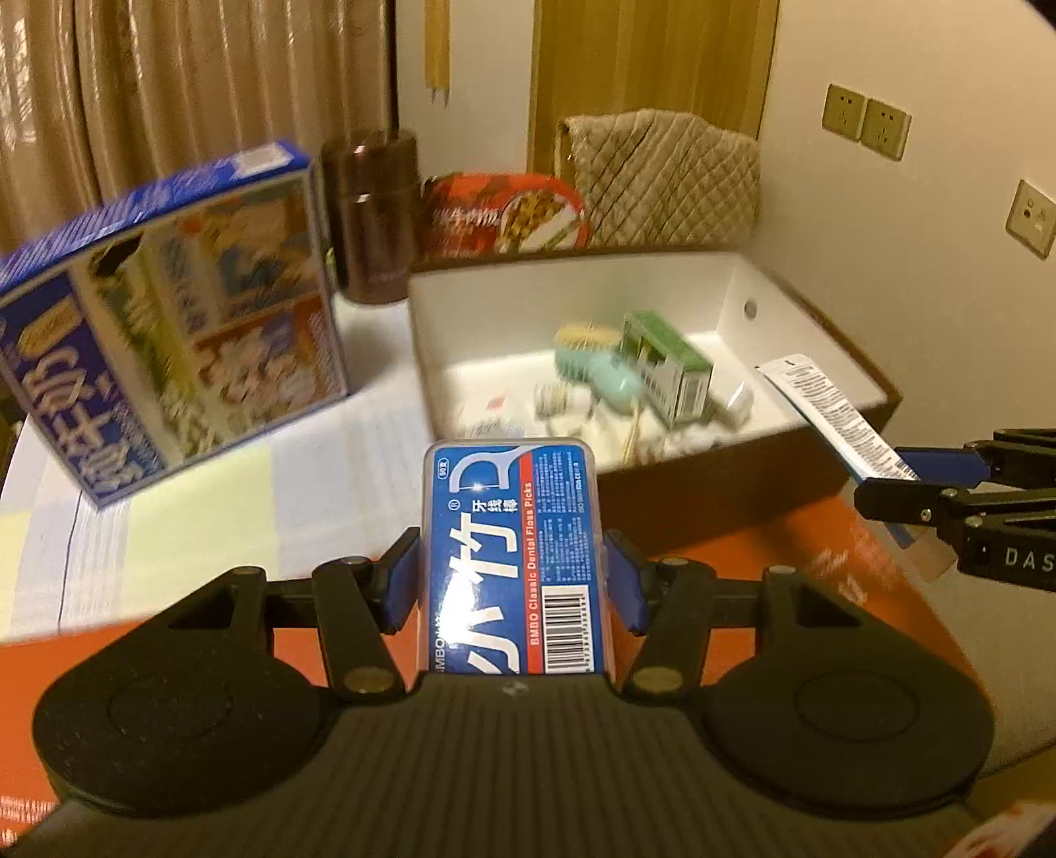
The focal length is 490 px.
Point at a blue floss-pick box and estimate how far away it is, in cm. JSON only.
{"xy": [513, 561], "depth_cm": 12.8}
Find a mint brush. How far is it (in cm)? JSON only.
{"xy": [594, 369], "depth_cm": 40.7}
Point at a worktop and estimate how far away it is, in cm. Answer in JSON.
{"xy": [165, 548], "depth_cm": 31.0}
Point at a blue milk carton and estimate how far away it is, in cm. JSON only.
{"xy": [172, 317], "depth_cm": 28.5}
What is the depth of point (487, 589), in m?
0.12
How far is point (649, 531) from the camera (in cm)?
29.4
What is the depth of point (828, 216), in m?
0.71
